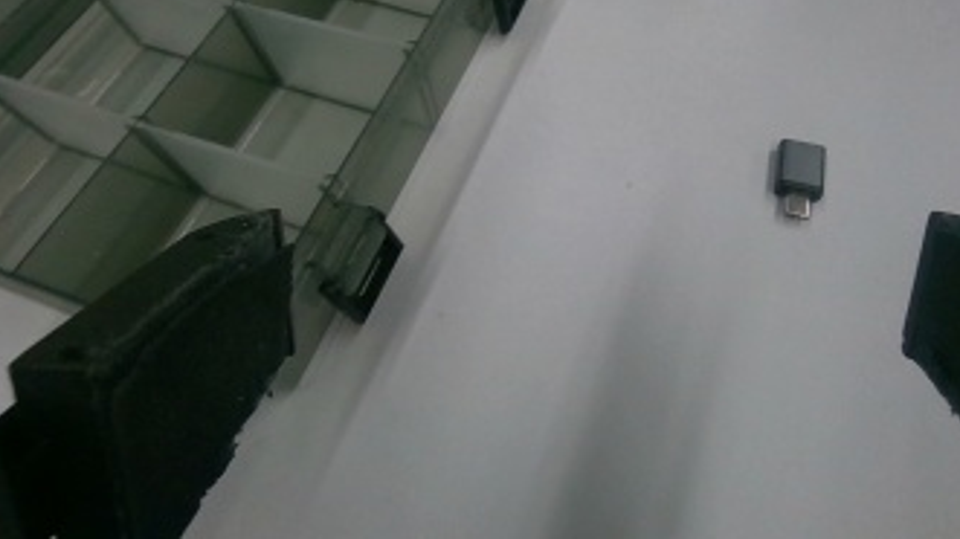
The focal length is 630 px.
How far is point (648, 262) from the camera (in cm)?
19.7
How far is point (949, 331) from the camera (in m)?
0.082
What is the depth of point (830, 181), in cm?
20.8
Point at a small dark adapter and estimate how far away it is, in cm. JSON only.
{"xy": [801, 155], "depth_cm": 20.4}
